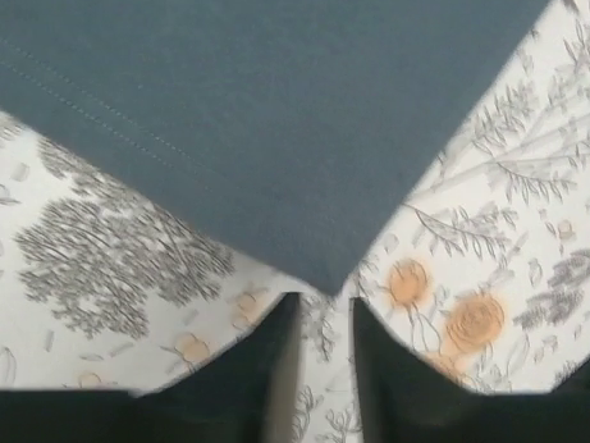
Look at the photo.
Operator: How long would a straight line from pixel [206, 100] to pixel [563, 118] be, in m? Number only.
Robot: 0.140
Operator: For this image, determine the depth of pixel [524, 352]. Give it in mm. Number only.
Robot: 226
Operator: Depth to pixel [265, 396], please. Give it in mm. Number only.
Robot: 74
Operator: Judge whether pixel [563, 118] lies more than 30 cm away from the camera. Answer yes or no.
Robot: No
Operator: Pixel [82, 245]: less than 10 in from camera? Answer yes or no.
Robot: Yes
